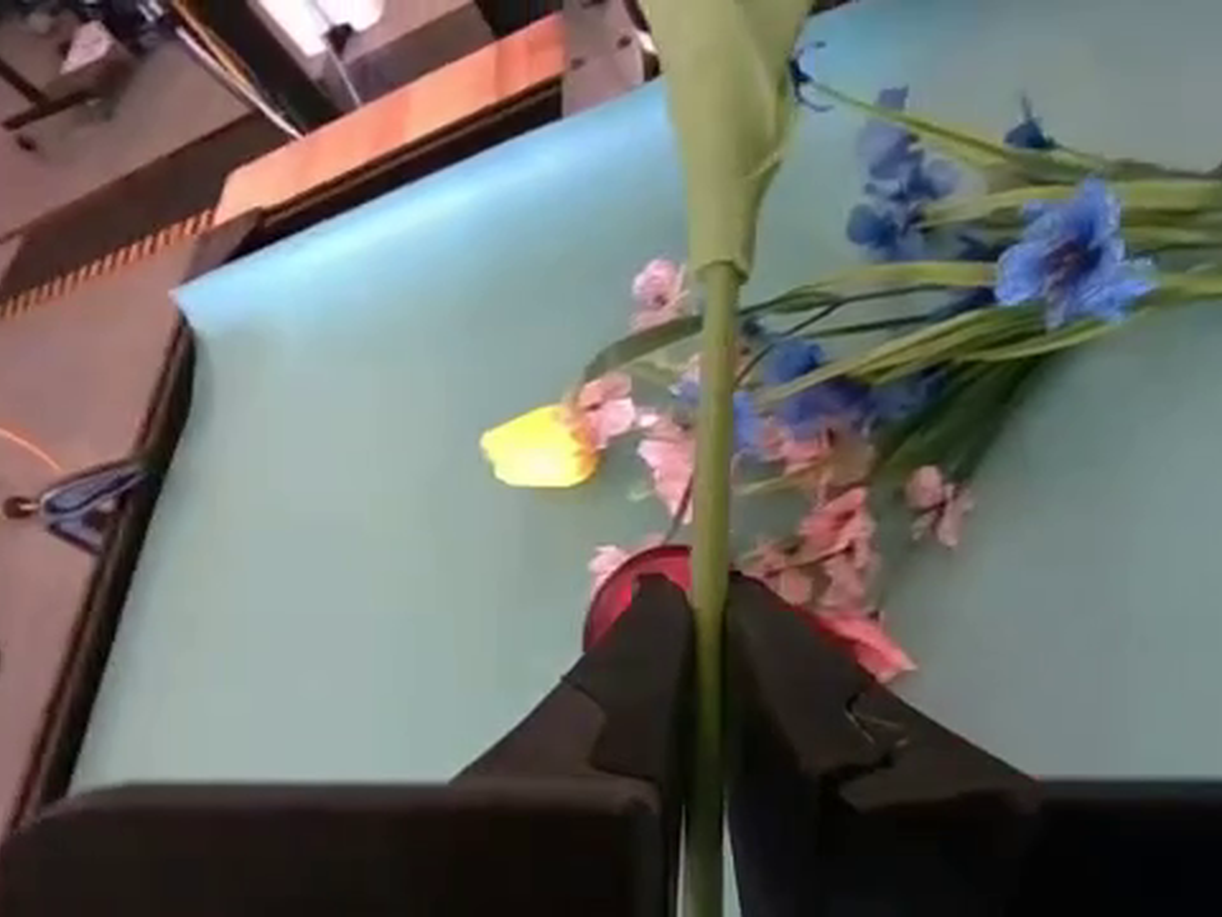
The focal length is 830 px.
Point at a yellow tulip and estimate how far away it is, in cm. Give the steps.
Position in the image: (540, 449)
Edge pixels: (524, 416), (555, 486)
Apparent size = √((555 - 524)² + (486 - 416)²) = 77 px
Physical size ≈ 3.2 cm
Distance from the camera = focal length · physical size / apparent size = 830 · 3.2 / 77 = 34.5 cm
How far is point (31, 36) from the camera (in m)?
3.73
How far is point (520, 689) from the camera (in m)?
0.32
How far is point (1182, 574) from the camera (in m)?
0.24
